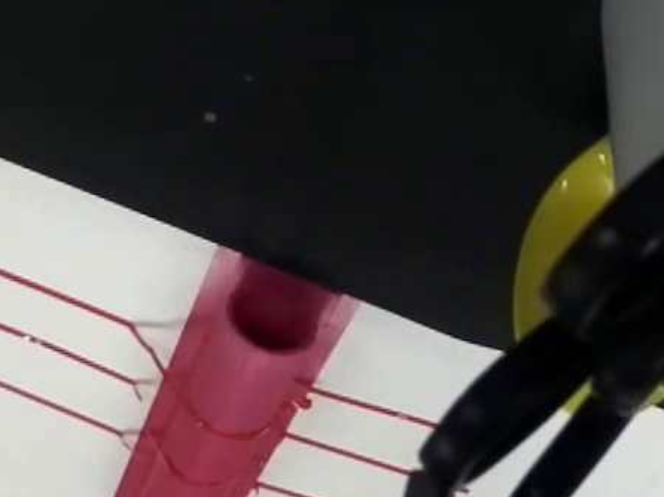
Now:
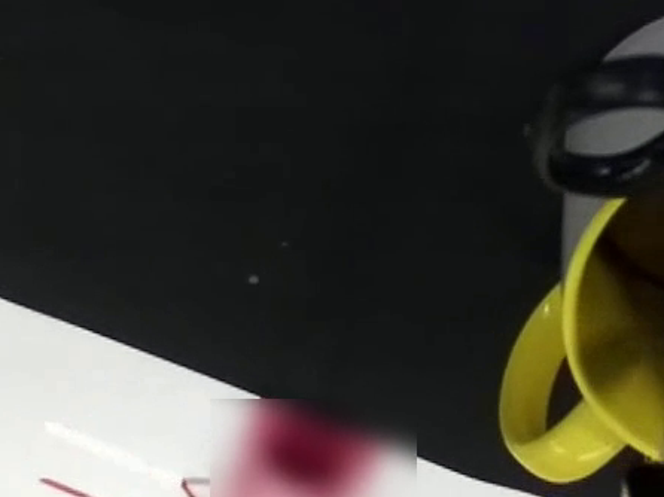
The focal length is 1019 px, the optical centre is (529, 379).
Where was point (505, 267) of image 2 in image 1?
[517, 121]
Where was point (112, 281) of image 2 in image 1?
[33, 107]
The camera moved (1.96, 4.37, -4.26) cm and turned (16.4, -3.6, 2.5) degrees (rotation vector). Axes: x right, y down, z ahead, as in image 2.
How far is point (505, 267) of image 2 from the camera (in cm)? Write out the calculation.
Same point in image 1: (517, 121)
Lens distortion: small
With the camera's turn undone = (517, 121) rotated by (-16.4, 3.6, -2.5) degrees = (576, 417)
Parallax in y = 417 - 267 = 150 px
Pixels from centre = 417 - 379 = 38 px
Depth = (focal length * move down - pixels from centre * move ahead) / parallax = (1019 * 4.37 - 38 * (-4.26)) / 150 = (4453.03 - (-161.88)) / 150 = 4614.91 / 150 = 30.8 cm
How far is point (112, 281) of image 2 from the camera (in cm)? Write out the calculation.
Same point in image 1: (33, 107)
Lens distortion: small
With the camera's turn undone = (33, 107) rotated by (-16.4, 3.6, -2.5) degrees = (119, 427)
Parallax in y = 427 - 281 = 146 px
Pixels from centre = 427 - 379 = 48 px
Depth = (focal length * move down - pixels from centre * move ahead) / parallax = (1019 * 4.37 - 48 * (-4.26)) / 146 = (4453.03 - (-204.48)) / 146 = 4657.51 / 146 = 31.9 cm
